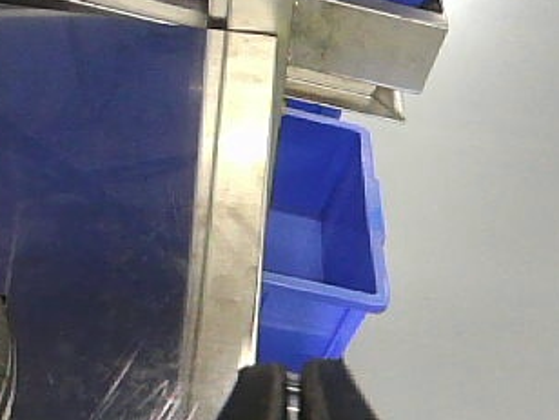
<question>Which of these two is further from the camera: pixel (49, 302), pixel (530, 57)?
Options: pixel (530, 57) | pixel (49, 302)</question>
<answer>pixel (530, 57)</answer>
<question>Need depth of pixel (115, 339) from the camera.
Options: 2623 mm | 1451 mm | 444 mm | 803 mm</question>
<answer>444 mm</answer>
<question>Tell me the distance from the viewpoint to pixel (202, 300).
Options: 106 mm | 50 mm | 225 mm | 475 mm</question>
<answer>475 mm</answer>
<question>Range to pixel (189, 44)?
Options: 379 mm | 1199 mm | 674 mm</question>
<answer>674 mm</answer>
